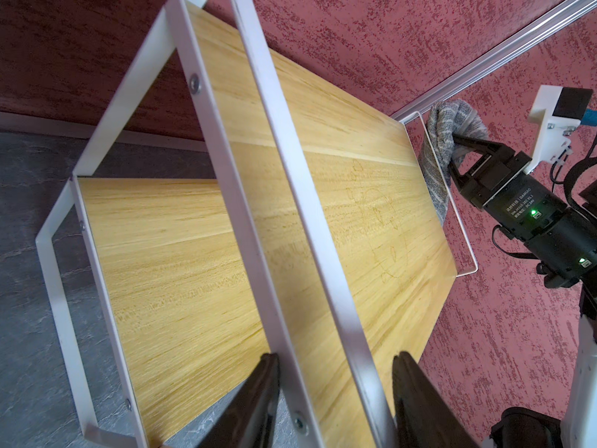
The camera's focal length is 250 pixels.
To bring the tool in line with the bunched grey striped cloth at (441, 128), nudge it right.
According to the wrist camera, the bunched grey striped cloth at (441, 128) sits relative to the claw's center line at 1.7 inches up.
From where the picture was taken, the bunched grey striped cloth at (441, 128) is about 12.5 inches away.
